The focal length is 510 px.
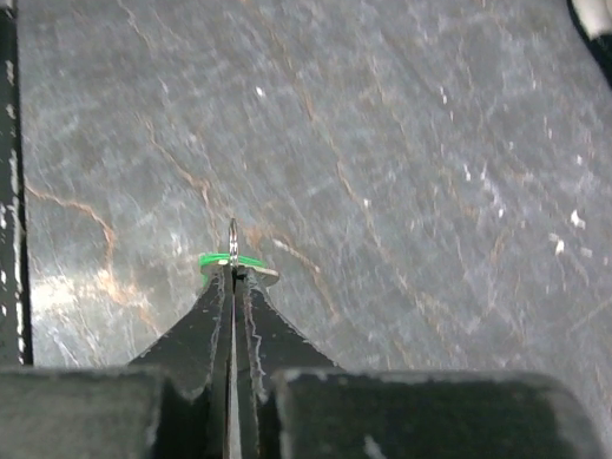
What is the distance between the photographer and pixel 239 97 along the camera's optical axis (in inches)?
13.59

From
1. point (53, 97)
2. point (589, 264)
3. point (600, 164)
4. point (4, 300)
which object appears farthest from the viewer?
point (600, 164)

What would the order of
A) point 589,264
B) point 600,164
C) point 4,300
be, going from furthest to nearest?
point 600,164
point 589,264
point 4,300

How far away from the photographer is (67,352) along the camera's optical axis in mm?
270

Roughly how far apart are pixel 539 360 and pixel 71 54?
1.178 ft

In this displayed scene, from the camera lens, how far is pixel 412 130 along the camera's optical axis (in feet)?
1.186

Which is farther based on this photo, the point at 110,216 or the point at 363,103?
the point at 363,103

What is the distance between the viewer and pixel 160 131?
32.6cm

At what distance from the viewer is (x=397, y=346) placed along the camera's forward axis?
30.8cm

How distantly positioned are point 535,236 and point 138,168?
0.260 m

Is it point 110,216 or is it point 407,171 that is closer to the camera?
point 110,216

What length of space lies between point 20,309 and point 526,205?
1.062 ft

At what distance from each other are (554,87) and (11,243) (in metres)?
0.390

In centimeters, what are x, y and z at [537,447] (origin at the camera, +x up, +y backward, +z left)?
(-1.3, -3.3, -1.4)

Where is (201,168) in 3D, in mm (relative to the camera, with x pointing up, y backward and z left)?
(40, -322, 68)

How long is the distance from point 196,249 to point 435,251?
150 millimetres

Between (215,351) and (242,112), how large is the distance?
27.5 cm

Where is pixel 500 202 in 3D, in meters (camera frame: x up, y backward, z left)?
(0.018, -0.354, -0.127)

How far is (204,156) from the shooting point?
0.326 meters

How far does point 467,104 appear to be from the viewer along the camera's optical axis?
1.239 ft

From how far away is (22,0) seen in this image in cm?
34.1

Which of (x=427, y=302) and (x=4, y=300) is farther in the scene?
(x=427, y=302)

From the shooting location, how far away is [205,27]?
0.360 metres
